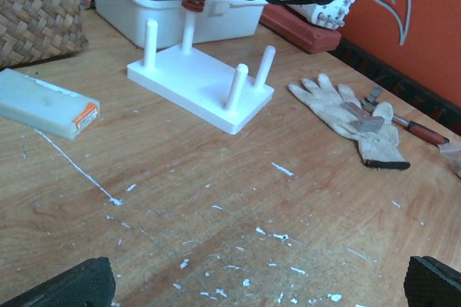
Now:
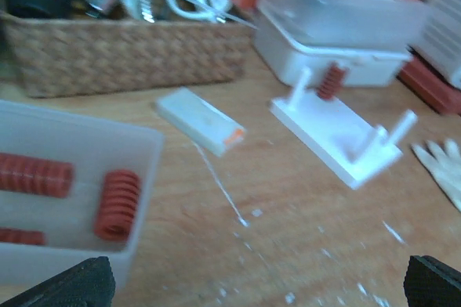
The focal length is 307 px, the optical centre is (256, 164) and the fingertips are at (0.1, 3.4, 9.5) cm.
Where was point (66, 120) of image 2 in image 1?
out of view
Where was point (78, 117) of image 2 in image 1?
out of view
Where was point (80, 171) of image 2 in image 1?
out of view
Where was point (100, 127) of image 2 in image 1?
out of view
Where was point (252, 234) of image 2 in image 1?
[129, 211]
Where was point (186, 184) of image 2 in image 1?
[33, 179]
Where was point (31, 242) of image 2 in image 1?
out of view
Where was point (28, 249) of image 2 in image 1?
out of view
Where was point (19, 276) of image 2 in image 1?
out of view
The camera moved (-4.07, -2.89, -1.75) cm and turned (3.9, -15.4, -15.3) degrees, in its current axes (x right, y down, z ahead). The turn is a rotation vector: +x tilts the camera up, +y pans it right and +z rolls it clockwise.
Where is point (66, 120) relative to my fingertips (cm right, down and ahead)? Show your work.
Match in image 1: out of view, so can't triangulate
Estimated depth ≈ 22.4 cm
Right of the camera ≈ -14.1 cm
Down from the camera ≈ -3.2 cm
From the fingertips = (right, down, depth) − fingertips = (-14.1, -3.2, 22.4) − (0.1, 3.4, 9.5) = (-14.2, -6.6, 12.9) cm
Would the fingertips close on that exact spot? no
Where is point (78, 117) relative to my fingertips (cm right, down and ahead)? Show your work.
Match in image 1: out of view, so can't triangulate
Estimated depth ≈ 22.3 cm
Right of the camera ≈ -13.1 cm
Down from the camera ≈ -3.5 cm
From the fingertips = (right, down, depth) − fingertips = (-13.1, -3.5, 22.3) − (0.1, 3.4, 9.5) = (-13.2, -6.9, 12.8) cm
Would the fingertips close on that exact spot? no
